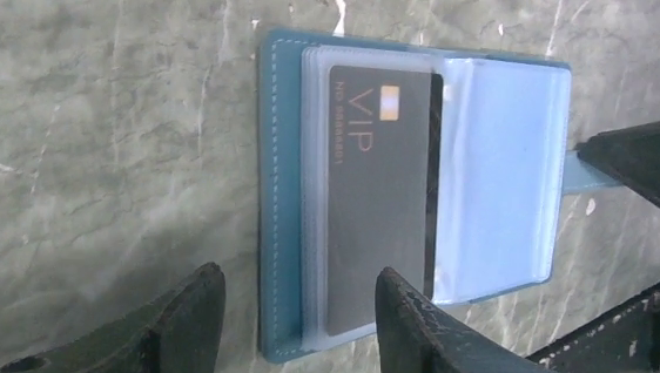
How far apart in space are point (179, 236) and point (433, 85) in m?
0.101

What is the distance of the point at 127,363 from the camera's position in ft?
0.247

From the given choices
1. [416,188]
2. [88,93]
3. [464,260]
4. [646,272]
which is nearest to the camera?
[88,93]

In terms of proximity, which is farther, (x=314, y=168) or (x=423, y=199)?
(x=423, y=199)

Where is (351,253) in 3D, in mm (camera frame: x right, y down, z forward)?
(7, 22, 166)

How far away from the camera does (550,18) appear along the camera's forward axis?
235 millimetres

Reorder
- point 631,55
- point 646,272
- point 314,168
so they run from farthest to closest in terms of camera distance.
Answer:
point 646,272 → point 631,55 → point 314,168

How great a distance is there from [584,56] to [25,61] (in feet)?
0.801

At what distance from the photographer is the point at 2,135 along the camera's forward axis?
0.114m

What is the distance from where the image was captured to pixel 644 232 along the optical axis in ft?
1.086

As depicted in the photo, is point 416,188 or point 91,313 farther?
point 416,188

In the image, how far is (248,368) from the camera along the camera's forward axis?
16.2cm

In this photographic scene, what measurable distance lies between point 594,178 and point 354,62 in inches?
7.29

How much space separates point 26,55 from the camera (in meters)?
0.115

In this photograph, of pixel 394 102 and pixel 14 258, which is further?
pixel 394 102

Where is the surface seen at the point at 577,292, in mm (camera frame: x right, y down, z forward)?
(141, 61, 288)

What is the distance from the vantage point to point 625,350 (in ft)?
1.119

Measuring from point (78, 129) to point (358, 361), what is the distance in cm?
12.9

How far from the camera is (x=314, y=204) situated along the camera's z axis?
15.6 cm

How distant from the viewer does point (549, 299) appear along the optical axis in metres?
0.270

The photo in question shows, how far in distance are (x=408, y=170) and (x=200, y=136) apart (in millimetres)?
73

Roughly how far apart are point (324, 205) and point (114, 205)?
0.200 feet

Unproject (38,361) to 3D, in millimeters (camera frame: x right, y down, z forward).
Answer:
(-46, 27, 76)
